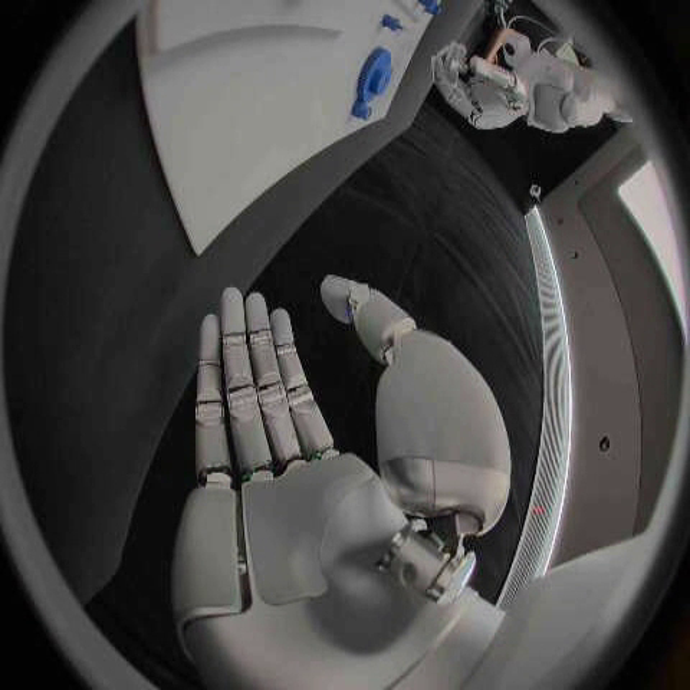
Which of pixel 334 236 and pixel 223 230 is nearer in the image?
pixel 223 230

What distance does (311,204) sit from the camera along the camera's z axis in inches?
11.11

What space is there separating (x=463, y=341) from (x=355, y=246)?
600mm

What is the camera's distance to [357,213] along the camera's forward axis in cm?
75.5

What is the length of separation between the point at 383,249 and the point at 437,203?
23.92 inches

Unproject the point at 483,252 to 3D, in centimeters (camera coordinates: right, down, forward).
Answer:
(97.1, -49.6, 103.1)

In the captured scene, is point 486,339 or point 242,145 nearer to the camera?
point 242,145

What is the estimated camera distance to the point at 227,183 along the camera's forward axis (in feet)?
0.354

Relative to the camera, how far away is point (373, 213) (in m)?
0.782

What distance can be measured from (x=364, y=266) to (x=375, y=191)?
0.394 metres

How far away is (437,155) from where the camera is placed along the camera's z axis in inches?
46.02

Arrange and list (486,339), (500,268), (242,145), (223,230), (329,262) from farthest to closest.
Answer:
(500,268), (486,339), (329,262), (223,230), (242,145)

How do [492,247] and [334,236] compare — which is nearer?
[334,236]

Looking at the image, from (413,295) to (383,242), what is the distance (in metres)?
0.220

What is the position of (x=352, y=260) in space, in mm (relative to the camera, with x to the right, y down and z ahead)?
(47, -248, 692)

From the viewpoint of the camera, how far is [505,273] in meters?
1.085

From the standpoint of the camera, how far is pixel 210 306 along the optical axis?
0.622ft

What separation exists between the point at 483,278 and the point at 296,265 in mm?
1092

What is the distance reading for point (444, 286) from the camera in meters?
0.822

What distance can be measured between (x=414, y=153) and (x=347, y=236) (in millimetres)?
980

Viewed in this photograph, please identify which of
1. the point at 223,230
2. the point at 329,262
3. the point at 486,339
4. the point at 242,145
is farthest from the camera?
the point at 486,339

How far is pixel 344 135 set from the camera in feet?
0.669

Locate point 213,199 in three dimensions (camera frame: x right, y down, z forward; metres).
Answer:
(-0.092, -0.084, 0.106)
